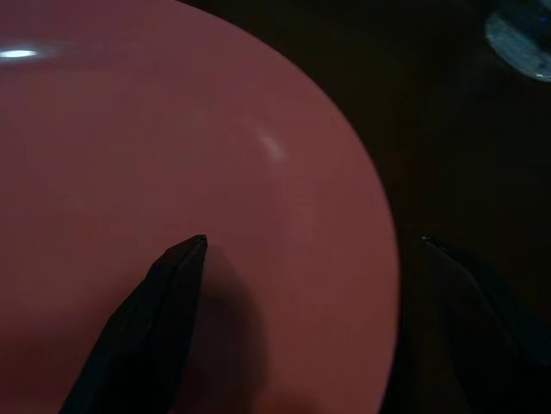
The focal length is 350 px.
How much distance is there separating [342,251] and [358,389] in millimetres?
41

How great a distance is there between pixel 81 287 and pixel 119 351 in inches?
1.95

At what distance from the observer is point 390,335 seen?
0.10 meters

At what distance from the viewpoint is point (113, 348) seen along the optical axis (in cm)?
6.4

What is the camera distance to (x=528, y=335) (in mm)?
67

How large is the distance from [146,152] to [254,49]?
6.4cm

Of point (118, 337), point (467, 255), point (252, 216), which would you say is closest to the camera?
point (118, 337)

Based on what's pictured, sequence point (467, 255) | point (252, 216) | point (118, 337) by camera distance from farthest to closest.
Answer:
point (252, 216) → point (467, 255) → point (118, 337)

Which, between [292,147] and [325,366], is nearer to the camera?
[325,366]

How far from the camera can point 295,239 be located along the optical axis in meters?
0.12

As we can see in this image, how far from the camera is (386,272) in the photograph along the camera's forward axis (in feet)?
0.35

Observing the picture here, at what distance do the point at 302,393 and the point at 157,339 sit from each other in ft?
0.15

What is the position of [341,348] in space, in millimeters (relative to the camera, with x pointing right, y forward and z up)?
(18, 99, -42)

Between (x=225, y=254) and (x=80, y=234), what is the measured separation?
0.153 ft

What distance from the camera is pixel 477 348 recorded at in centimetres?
7.8

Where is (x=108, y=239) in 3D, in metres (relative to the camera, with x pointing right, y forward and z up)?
(-0.054, 0.112, -0.012)

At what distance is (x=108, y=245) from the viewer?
111 millimetres

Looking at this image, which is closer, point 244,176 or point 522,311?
point 522,311

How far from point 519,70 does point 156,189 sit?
10.57 inches

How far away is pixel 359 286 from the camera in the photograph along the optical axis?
10.8 cm

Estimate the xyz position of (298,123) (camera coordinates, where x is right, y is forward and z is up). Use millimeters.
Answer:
(9, 142, 32)

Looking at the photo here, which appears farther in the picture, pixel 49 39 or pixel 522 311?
pixel 49 39

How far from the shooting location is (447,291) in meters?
0.09
